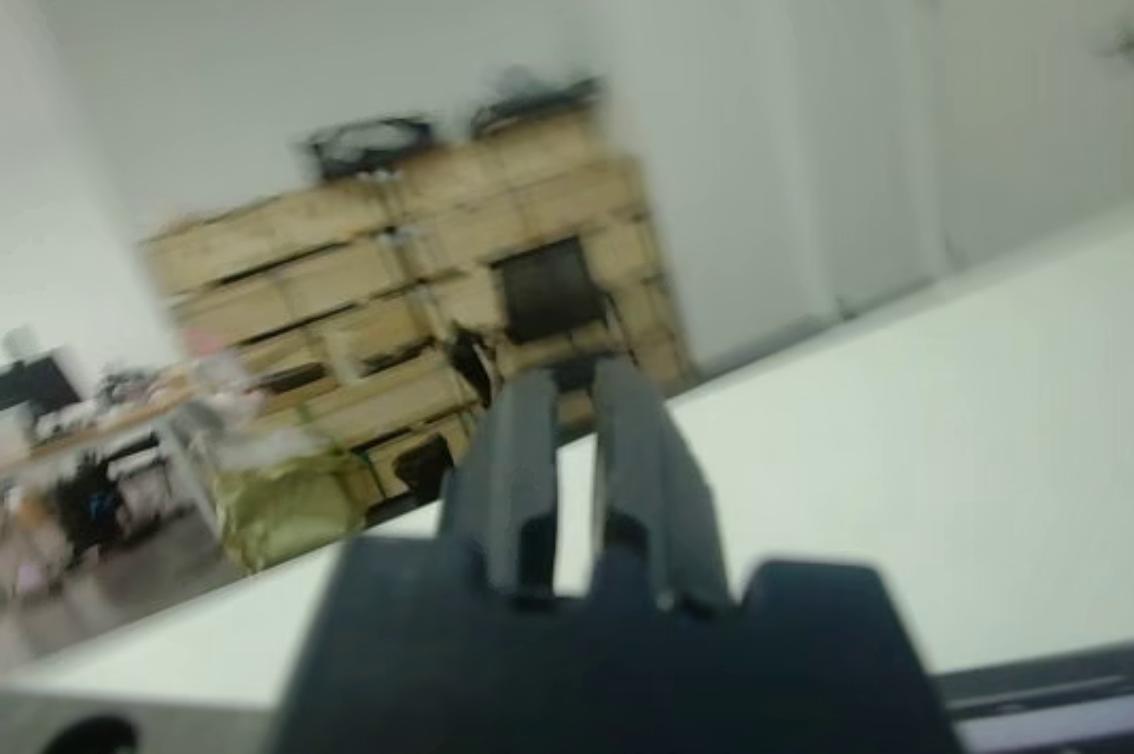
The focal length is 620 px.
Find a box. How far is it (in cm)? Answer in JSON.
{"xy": [344, 276], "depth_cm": 249.2}
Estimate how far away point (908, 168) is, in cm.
233.3
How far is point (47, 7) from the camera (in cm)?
221.4
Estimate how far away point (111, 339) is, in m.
2.858
